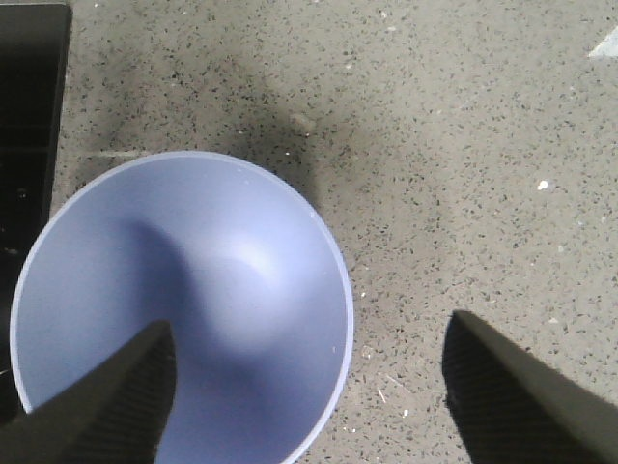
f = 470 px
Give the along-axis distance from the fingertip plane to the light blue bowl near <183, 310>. about 13.5 cm
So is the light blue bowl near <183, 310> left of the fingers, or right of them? left
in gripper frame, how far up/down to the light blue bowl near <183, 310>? down: 7.0 cm
